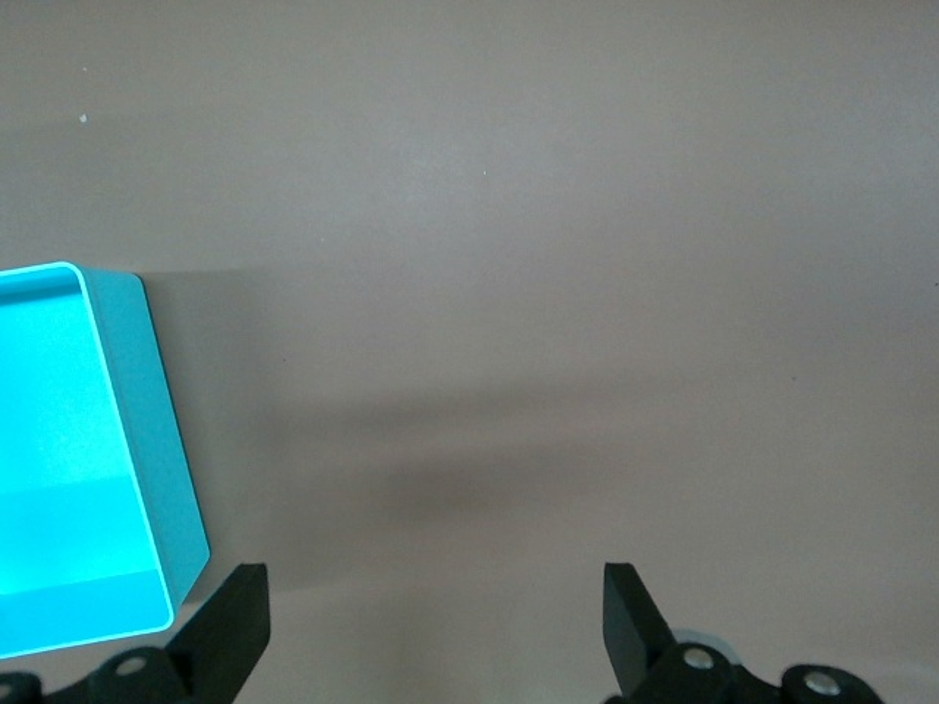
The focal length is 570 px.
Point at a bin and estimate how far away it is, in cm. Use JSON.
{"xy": [162, 456], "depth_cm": 52.3}
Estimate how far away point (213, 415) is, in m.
0.571
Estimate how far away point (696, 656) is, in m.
0.104
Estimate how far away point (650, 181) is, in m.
0.545
